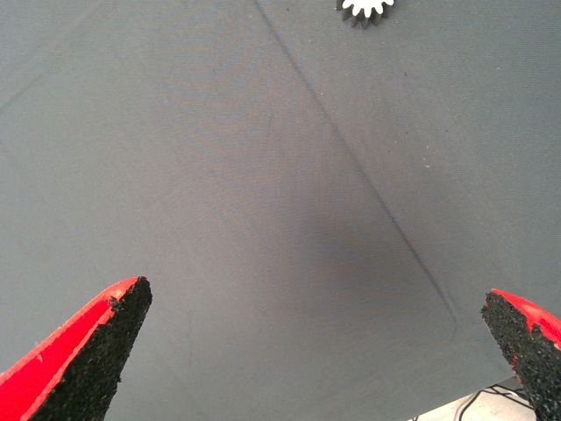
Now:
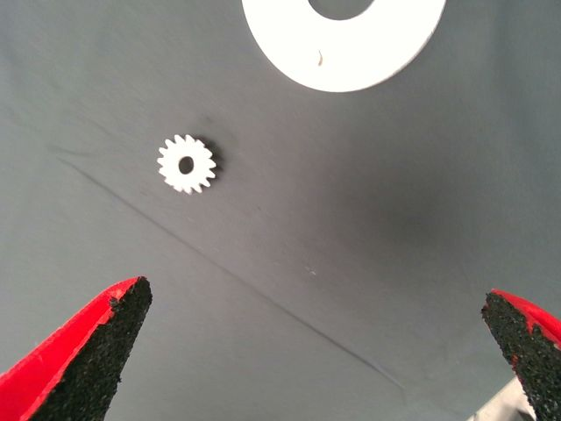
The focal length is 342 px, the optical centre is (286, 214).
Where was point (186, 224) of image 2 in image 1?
[318, 62]
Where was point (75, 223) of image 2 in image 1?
[194, 13]
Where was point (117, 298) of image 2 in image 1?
on the gripper
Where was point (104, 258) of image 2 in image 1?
[208, 66]
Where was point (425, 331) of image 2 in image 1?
[511, 270]
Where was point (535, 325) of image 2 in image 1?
on the gripper
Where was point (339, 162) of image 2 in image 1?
[513, 56]
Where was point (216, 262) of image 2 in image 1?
[330, 116]
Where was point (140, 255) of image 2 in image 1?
[250, 78]
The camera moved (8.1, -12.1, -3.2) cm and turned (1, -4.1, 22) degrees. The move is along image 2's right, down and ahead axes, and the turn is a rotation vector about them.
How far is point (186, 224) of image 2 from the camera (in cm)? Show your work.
Match in image 1: (318, 62)
Lens distortion: small
Corrected for the turn = (318, 62) rotated by (-1, 4.1, -22) degrees = (284, 63)
Parallax in y = 63 − 224 = -161 px
Pixels from centre = 63 − 214 = -151 px
Depth = (focal length × move down − pixels from centre × move ahead) ÷ parallax = (342 × (-12.1) − (-151) × (-3.2)) ÷ (-161) = (-4138.2 − 483.2) ÷ (-161) = -4621.4 ÷ (-161) = 28.7 cm
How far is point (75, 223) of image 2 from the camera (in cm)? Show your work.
Match in image 1: (194, 13)
Lens distortion: small
Corrected for the turn = (194, 13) rotated by (-1, 4.1, -22) degrees = (155, 68)
Parallax in y = 68 − 223 = -155 px
Pixels from centre = 68 − 214 = -146 px
Depth = (focal length × move down − pixels from centre × move ahead) ÷ parallax = (342 × (-12.1) − (-146) × (-3.2)) ÷ (-155) = (-4138.2 − 467.2) ÷ (-155) = -4605.4 ÷ (-155) = 29.7 cm
